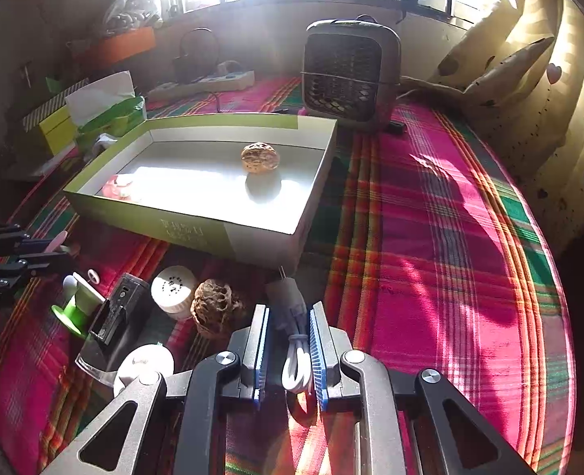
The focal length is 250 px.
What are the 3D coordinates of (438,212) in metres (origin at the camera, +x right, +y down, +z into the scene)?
(0.120, -0.021, 0.180)

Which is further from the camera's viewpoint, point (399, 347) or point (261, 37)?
point (261, 37)

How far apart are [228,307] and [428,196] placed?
0.185 metres

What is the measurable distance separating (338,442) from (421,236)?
0.141 m

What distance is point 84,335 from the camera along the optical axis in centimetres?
10.1

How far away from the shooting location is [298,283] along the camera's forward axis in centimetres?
14.3

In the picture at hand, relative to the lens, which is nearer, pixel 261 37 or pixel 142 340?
pixel 142 340

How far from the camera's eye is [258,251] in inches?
5.32

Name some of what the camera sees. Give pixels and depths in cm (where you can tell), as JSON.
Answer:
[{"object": "black-and-clear holder", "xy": [115, 319]}, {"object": "white round-lidded jar", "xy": [174, 288], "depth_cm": 12.2}, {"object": "looped white cable", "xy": [294, 340]}, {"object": "plaid bedspread", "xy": [451, 258], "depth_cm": 15.0}]

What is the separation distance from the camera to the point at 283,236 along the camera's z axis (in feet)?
0.392

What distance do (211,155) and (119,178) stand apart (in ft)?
0.321

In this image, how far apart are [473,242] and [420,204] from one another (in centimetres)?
5.5

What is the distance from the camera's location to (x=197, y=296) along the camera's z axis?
11.1 centimetres

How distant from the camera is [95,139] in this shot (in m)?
0.282

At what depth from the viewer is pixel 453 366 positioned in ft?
0.337

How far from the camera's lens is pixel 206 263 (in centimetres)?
15.4

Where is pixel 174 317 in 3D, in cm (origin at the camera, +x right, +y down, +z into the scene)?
(-6.5, 4.4, 12.3)

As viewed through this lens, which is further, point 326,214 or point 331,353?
point 326,214
